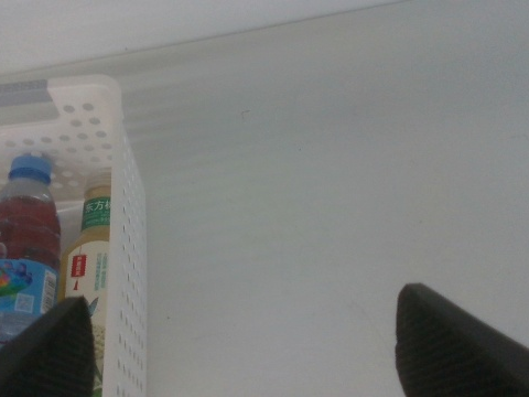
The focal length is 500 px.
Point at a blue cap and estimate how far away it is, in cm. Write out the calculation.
Position in the image: (31, 167)
Opposite edges: (11, 166), (50, 170)
Size in pixels = sqrt((50 - 11)**2 + (170 - 166)**2) = 39 px
Actual size ~ 3.3 cm
Depth = focal length * actual size / size in pixels = 500 * 3.3 / 39 = 42.3 cm
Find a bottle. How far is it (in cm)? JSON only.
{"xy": [9, 286], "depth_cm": 34.8}
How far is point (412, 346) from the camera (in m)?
0.11
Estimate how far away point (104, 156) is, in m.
0.45
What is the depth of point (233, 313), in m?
0.43
